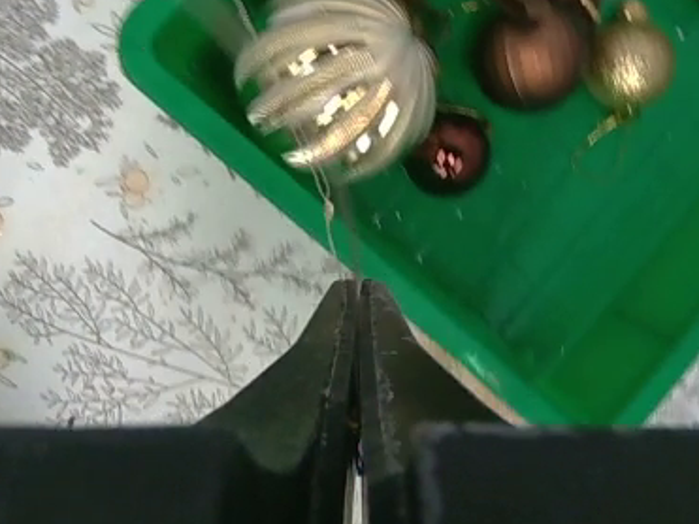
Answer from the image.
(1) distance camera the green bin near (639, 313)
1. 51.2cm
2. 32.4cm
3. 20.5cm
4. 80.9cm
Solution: 2
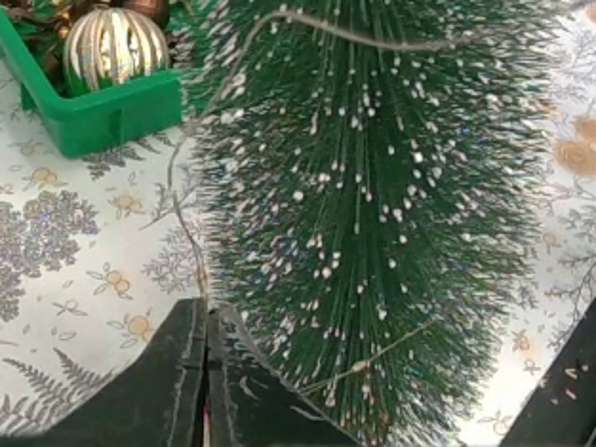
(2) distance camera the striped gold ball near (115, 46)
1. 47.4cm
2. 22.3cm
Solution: 1
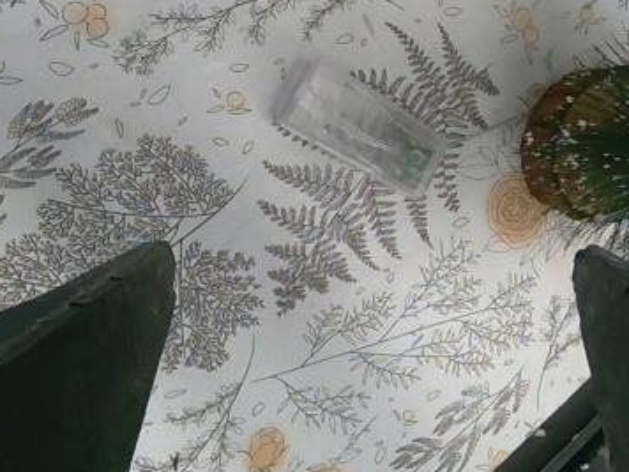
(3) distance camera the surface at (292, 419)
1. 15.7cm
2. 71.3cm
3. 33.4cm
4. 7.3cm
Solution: 3
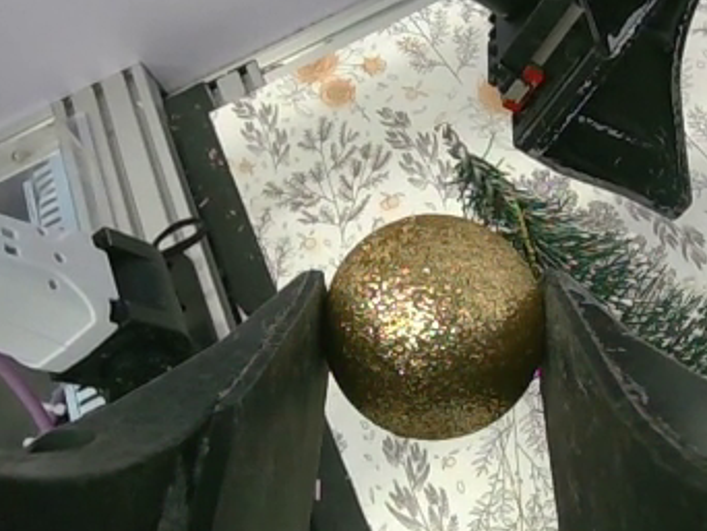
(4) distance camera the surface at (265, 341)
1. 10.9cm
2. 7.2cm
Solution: 1
